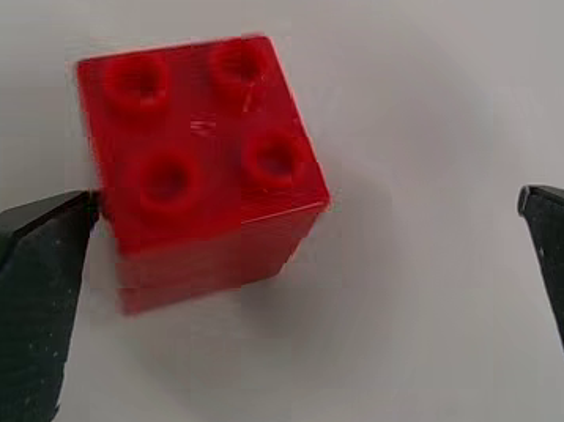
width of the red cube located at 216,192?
From the image, the width of the red cube located at 216,192 is estimated at 0.032 m.

